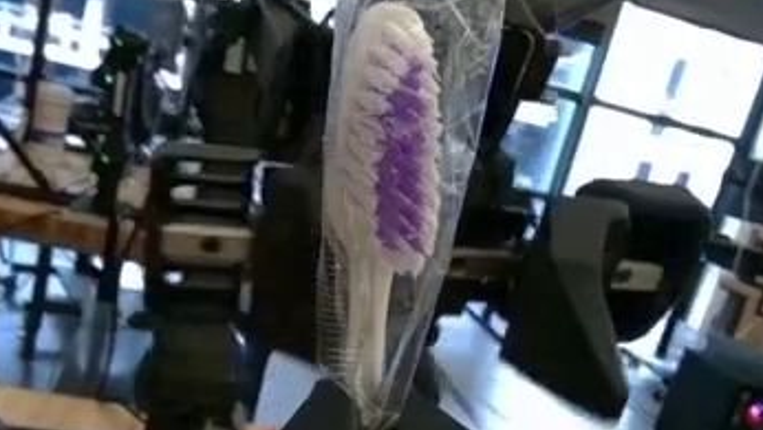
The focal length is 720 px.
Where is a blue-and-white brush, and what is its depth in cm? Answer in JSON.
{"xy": [382, 179], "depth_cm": 9.8}
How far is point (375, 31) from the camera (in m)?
0.099
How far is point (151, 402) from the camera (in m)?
0.607
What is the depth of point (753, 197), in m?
3.583
